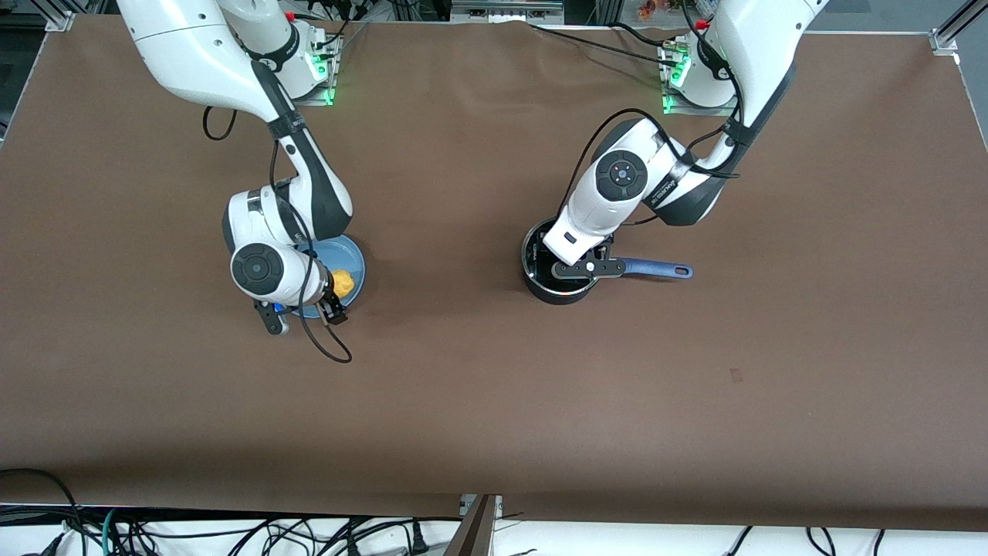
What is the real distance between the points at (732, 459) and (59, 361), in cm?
139.2
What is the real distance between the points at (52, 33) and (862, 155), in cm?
208.8
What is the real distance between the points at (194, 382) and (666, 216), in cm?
97.0
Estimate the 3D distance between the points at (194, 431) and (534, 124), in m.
1.000
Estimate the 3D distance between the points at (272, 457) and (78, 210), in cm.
75.2
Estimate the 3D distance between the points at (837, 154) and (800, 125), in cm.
11.2
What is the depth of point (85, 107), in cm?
125.3
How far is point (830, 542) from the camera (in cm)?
95.1
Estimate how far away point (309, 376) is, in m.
1.040
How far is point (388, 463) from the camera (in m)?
0.985
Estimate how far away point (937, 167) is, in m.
1.201
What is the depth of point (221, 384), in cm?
103.7
